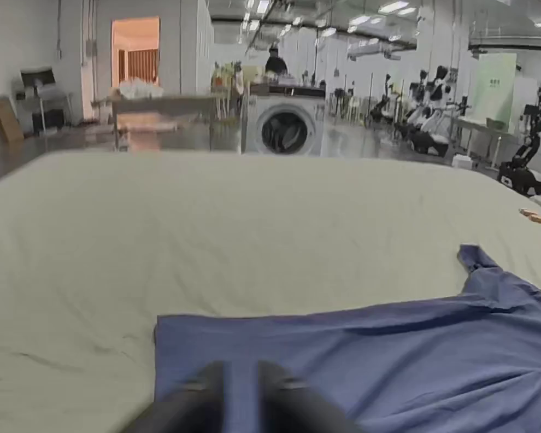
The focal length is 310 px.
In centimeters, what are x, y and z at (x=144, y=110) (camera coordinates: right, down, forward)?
(-88.4, -76.5, 200.9)

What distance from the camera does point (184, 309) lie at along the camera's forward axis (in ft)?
1.20

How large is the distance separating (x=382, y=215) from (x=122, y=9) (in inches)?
291.96

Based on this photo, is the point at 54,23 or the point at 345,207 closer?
the point at 345,207

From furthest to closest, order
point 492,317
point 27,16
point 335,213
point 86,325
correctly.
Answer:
point 27,16
point 335,213
point 492,317
point 86,325

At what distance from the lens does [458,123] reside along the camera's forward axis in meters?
4.77

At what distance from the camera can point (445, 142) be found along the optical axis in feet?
15.43

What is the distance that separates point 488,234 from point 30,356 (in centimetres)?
92.2

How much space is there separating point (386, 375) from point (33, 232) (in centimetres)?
62.2

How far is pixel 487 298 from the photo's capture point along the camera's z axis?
424mm

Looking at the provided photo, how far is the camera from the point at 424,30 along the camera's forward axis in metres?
6.07

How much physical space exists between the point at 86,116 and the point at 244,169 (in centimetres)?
629.8

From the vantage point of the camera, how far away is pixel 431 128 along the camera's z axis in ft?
15.78

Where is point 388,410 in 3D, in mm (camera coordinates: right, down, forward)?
(123, 191, 258)

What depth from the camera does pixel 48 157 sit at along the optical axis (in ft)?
3.13

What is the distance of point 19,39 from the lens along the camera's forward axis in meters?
3.82

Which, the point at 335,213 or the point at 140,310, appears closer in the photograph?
the point at 140,310

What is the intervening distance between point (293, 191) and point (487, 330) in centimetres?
55.0

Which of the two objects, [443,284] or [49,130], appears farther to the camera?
[49,130]

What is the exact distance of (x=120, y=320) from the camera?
1.076 ft

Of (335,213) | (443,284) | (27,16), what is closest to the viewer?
(443,284)

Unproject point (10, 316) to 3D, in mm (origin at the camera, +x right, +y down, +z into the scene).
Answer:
(-329, 126, 286)

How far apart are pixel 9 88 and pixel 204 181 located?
579.2cm
